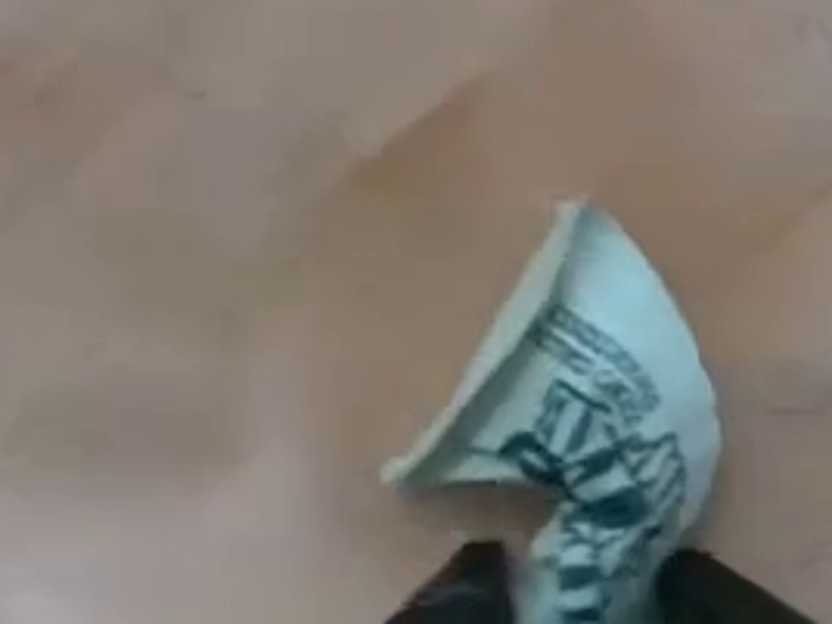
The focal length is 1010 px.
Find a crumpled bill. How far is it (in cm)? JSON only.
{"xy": [578, 451], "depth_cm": 9.4}
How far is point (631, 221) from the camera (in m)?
0.095
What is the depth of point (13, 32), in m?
0.088
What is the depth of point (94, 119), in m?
0.091
